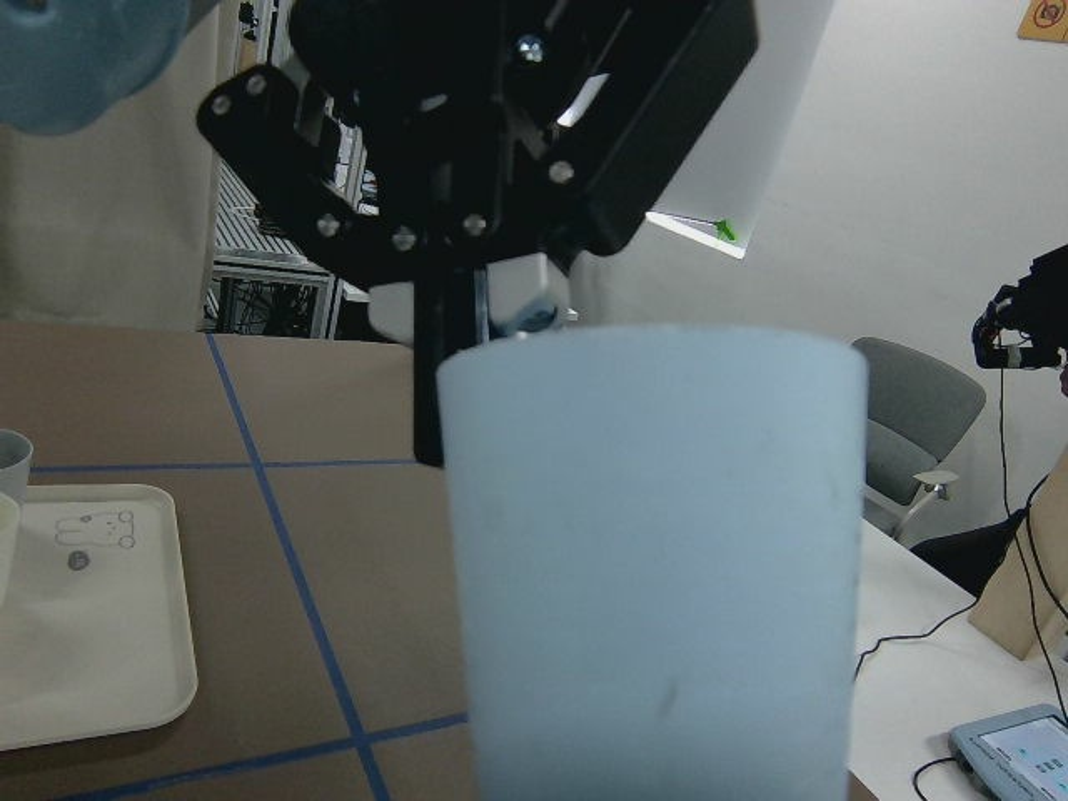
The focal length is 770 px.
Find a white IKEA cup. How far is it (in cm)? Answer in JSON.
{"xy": [654, 483], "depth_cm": 10.8}
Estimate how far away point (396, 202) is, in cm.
16.8
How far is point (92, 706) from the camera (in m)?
0.540
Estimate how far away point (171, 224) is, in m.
1.640
